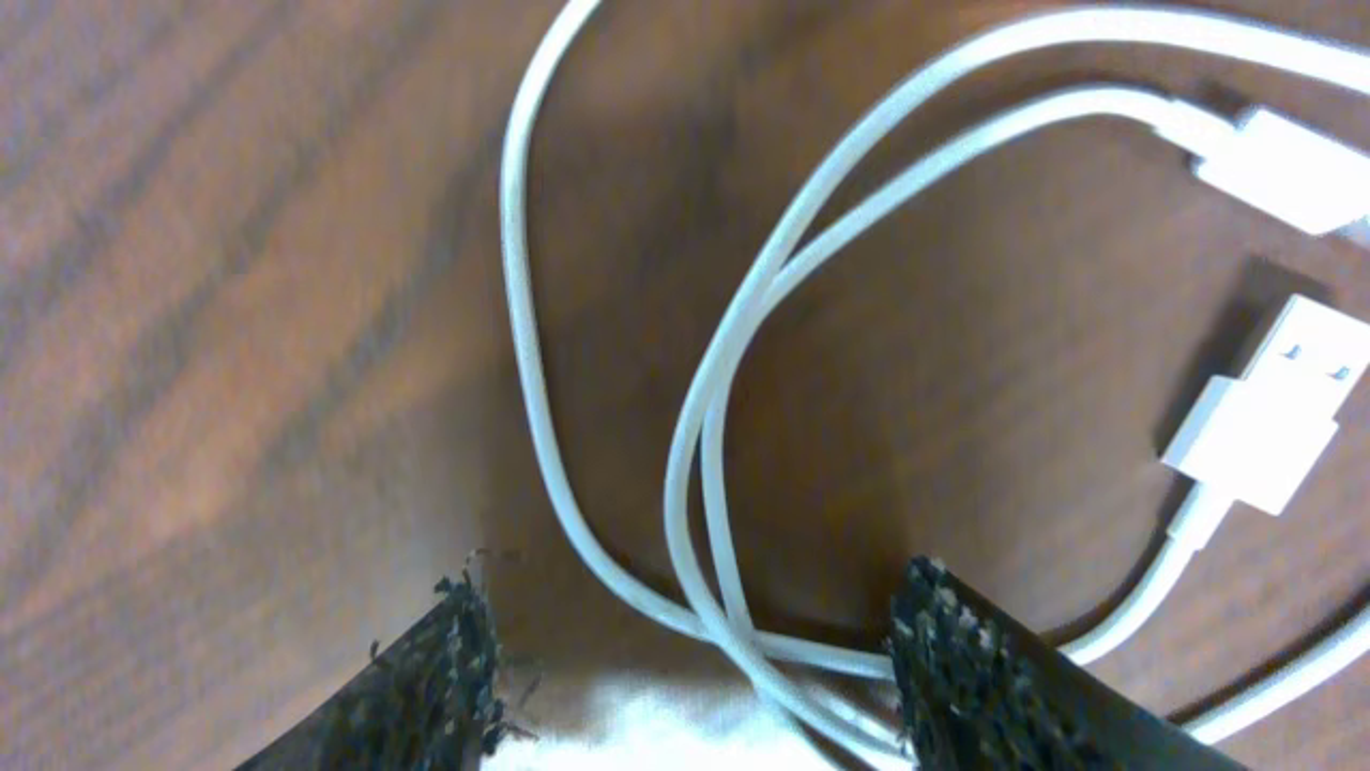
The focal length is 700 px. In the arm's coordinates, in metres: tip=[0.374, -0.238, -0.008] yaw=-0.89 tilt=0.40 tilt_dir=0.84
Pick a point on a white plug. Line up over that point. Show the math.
White plug: at (1257, 429)
Going straight down, the gripper lands at: (678, 630)
Gap right in the picture ≈ 0.075 m
Gap up in the picture ≈ 0.029 m
Picture right, in the arm's axes = (cos(yaw), sin(yaw)) = (cos(-0.89), sin(-0.89)) = (0.629, -0.777)
Picture up, in the arm's axes = (-sin(yaw), cos(yaw)) = (0.777, 0.629)
Move = gap right × picture right + gap up × picture up = 0.075 × (0.629, -0.777) + 0.029 × (0.777, 0.629) = (0.070, -0.040) m
New position = tip + move = (0.374, -0.238) + (0.070, -0.040) = (0.444, -0.278) m
Distance to move = √(0.070² + (-0.040)²) = 0.081 m
Already lined up (within 0.02 m)? 0.081 ≥ 0.02, so no
